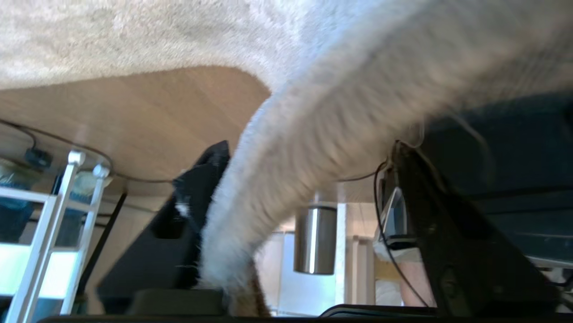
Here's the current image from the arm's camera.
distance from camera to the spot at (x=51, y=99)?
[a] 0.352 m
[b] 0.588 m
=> [b]
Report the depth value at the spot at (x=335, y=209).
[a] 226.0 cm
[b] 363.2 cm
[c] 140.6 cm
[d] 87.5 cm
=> [c]
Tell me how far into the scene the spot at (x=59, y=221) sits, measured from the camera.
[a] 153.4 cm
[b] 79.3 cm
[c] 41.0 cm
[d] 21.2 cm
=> [b]
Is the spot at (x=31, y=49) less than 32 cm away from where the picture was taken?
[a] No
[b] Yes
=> [a]
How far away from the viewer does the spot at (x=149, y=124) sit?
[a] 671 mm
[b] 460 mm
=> [a]
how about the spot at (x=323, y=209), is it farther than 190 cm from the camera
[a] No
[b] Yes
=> [a]
